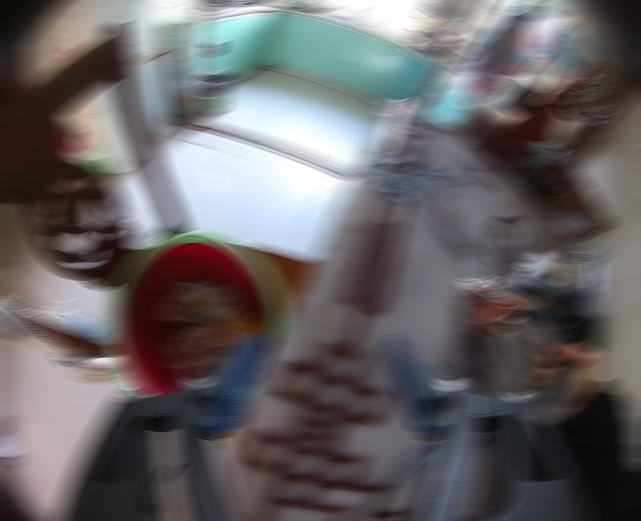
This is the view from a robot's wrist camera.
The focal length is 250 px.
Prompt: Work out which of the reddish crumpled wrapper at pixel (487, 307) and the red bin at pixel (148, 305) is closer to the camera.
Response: The reddish crumpled wrapper.

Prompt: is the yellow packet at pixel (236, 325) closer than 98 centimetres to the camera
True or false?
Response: True.

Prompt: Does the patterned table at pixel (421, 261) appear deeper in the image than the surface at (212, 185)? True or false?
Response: False.

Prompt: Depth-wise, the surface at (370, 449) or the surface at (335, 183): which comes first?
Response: The surface at (370, 449).

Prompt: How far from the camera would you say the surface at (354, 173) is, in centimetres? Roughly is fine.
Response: Around 145 centimetres.

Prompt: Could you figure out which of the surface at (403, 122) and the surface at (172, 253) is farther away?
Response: The surface at (403, 122).

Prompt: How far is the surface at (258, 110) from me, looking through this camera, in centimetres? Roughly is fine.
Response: Around 155 centimetres.

